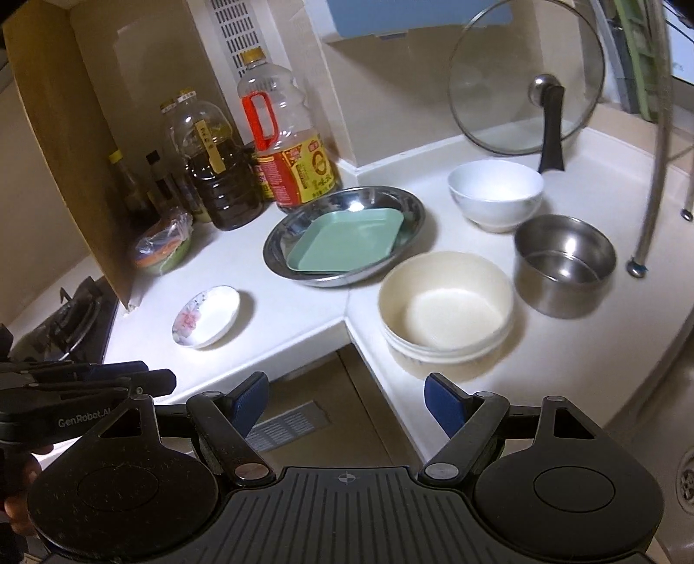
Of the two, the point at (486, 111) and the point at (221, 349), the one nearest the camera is the point at (221, 349).
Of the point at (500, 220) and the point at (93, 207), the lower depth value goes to the point at (500, 220).
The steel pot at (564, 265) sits 0.301 m from the camera.
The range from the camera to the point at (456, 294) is 0.315 m.
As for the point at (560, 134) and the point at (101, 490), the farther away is the point at (560, 134).
